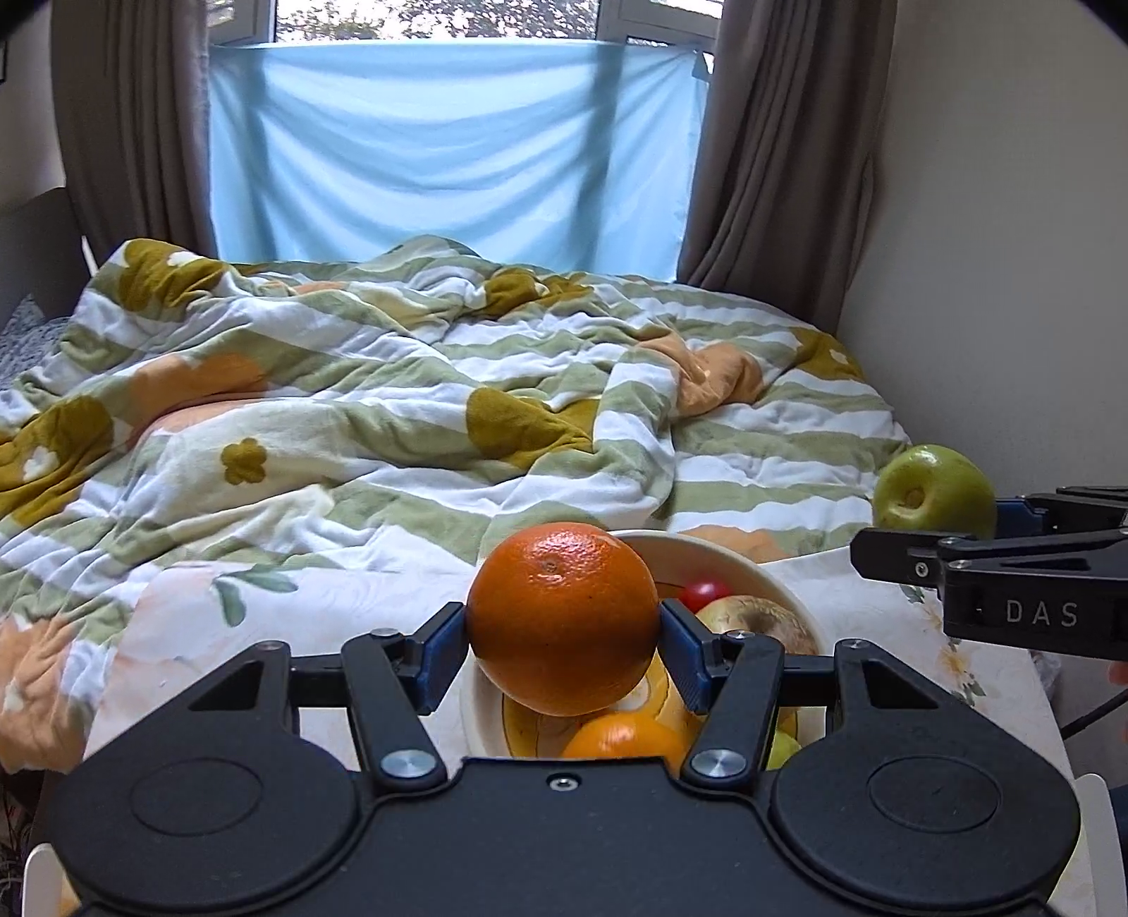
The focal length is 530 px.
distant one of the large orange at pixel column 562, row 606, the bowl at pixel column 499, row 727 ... The bowl
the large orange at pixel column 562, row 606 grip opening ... 50 millimetres
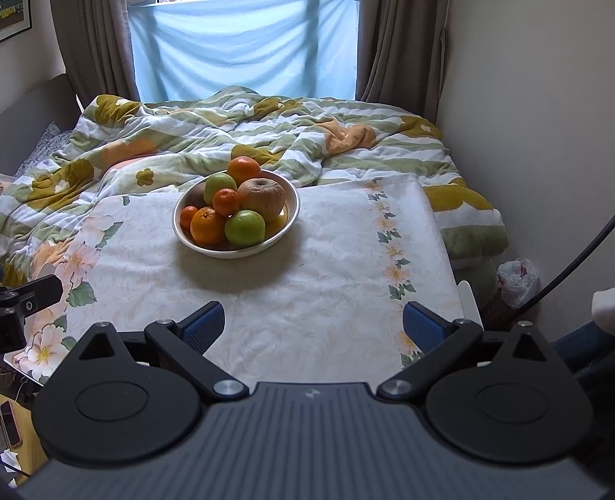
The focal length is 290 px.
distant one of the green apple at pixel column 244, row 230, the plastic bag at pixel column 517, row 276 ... The plastic bag
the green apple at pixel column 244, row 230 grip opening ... 54 millimetres
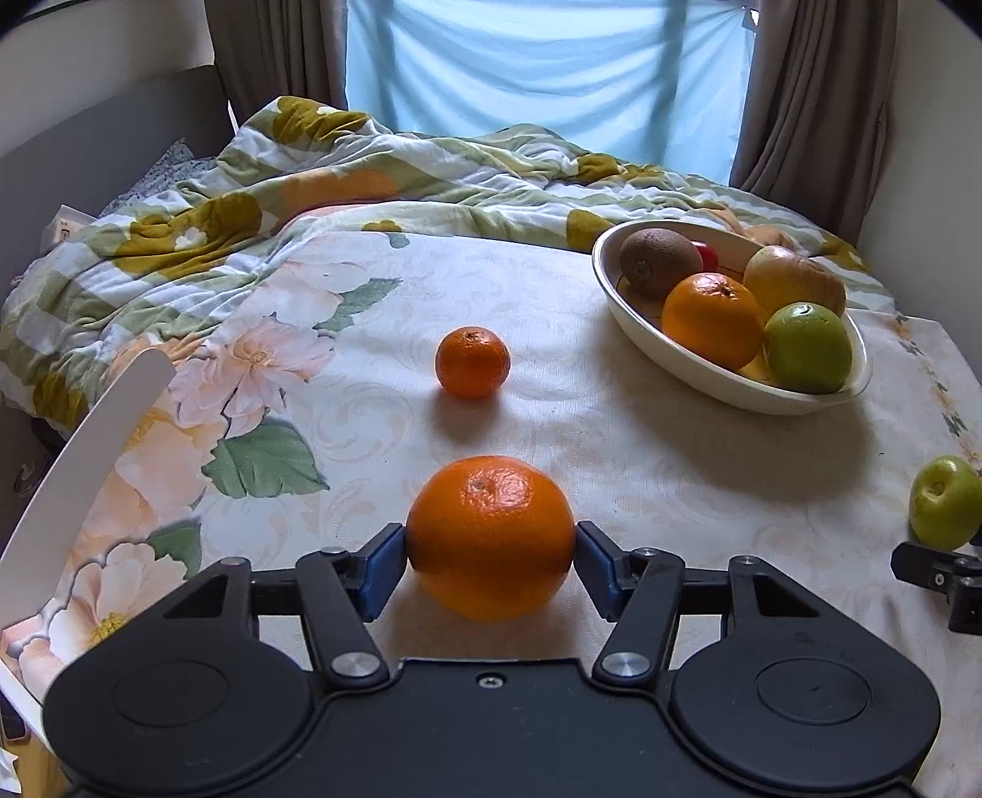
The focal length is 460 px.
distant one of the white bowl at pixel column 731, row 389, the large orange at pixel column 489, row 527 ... The white bowl
